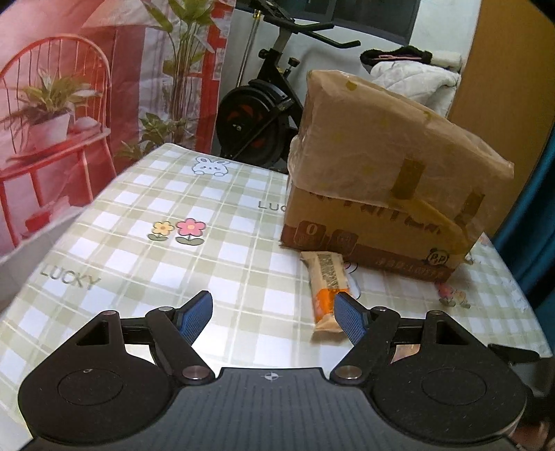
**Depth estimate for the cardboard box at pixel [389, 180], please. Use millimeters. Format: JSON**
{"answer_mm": 274}

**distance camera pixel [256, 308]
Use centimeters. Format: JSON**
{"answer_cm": 27.9}

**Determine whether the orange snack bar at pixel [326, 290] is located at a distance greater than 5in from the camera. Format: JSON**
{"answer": true}

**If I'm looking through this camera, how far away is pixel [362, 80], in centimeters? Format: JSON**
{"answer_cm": 21.9}

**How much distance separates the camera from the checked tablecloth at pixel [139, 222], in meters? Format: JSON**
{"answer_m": 0.338}

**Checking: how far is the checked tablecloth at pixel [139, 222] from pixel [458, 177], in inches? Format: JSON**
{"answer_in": 17.1}

